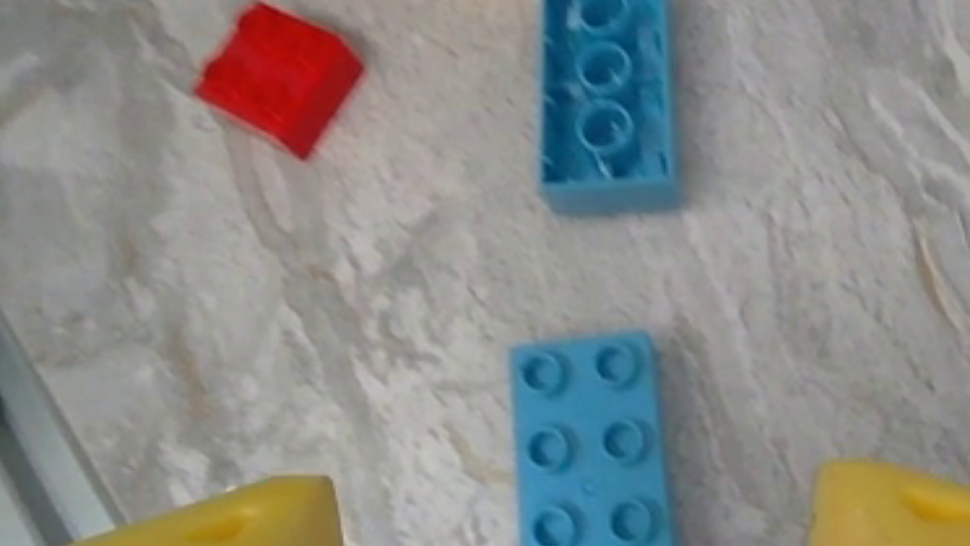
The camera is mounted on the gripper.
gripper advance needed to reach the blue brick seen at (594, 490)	90 mm.
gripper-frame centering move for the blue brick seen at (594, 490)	Right by 6 mm / down by 86 mm.
